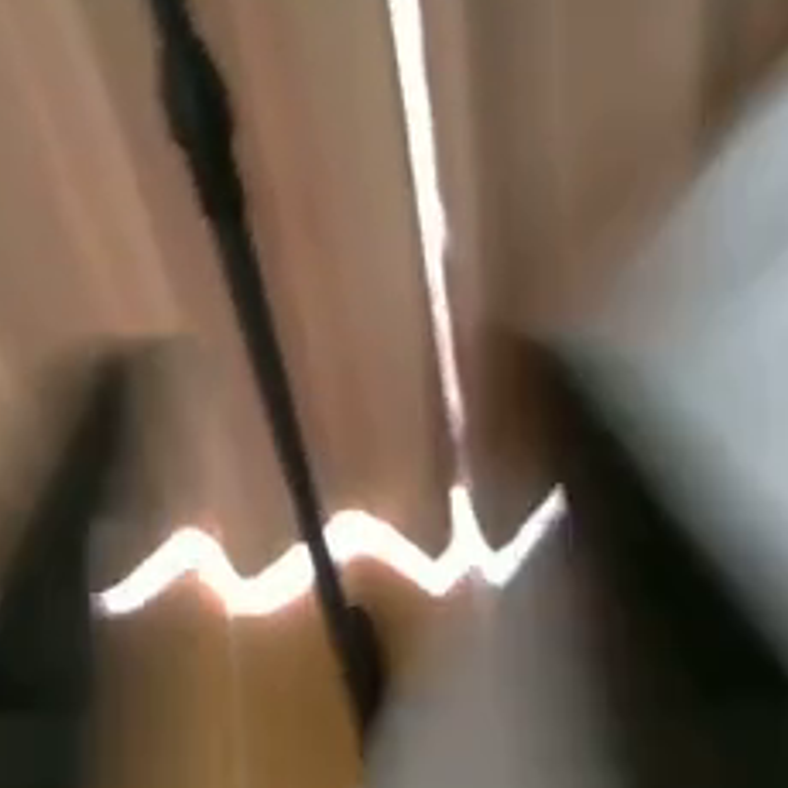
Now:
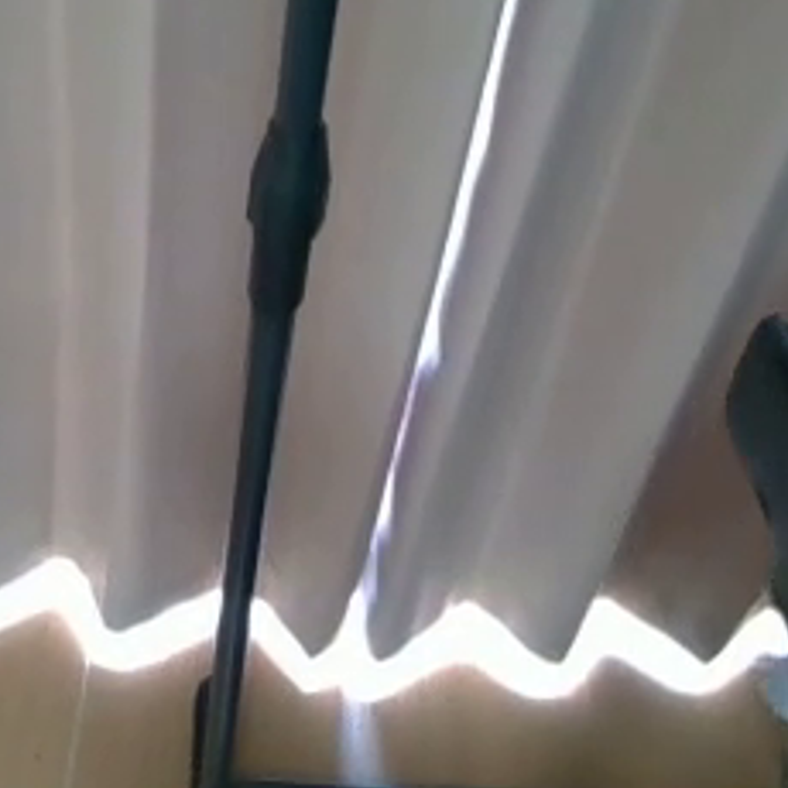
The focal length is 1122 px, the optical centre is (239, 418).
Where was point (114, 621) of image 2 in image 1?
[245, 570]
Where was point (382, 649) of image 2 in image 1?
[496, 536]
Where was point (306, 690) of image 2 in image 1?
[437, 593]
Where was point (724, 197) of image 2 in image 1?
out of view
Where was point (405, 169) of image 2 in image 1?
[347, 65]
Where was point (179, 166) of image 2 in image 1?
[144, 128]
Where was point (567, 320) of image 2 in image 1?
[554, 159]
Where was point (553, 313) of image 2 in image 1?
[539, 157]
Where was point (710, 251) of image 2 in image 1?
[665, 48]
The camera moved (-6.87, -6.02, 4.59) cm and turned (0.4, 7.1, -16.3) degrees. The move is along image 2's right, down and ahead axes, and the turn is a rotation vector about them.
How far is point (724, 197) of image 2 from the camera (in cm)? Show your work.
In image 1: out of view, so can't triangulate
Estimated depth ≈ 77.9 cm
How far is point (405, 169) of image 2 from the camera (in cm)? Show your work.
In image 1: (347, 65)
Lens distortion: small
Without the rotation = (347, 65) rotated by (-0.4, -7.1, 16.3) degrees = (302, 101)
Disparity in x = 302 - 405 = -103 px
Pixels from centre = 302 - 239 = 63 px
Depth = (focal length * move right - pixels from centre * move ahead) / disparity = (1122 * (-6.87) - 63 * 4.59) / (-103) = (-7708.14 - 289.17) / (-103) = -7997.31 / (-103) = 77.6 cm
